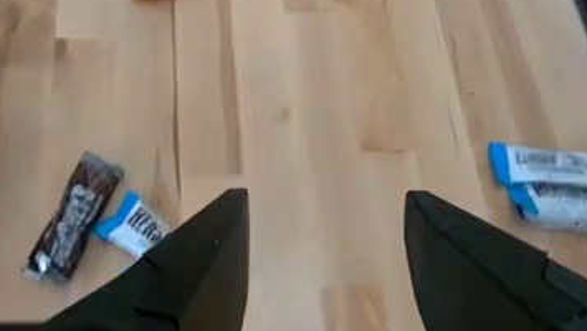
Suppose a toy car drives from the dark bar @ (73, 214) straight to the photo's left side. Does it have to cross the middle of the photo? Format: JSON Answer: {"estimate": "no"}
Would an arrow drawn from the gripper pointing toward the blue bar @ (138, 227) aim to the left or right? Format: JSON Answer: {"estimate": "left"}
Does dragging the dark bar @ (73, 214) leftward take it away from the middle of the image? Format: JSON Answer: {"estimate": "yes"}
